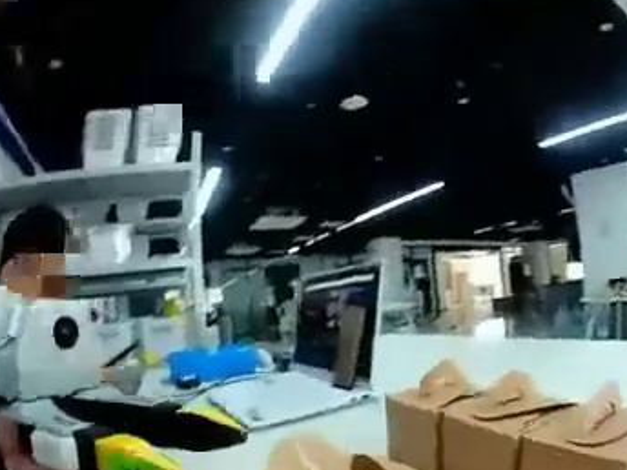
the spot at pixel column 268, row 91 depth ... 124.8 inches
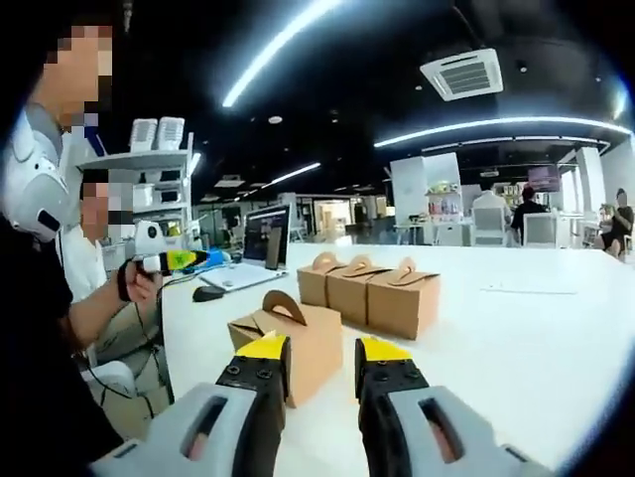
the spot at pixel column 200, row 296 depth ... 19.7 inches
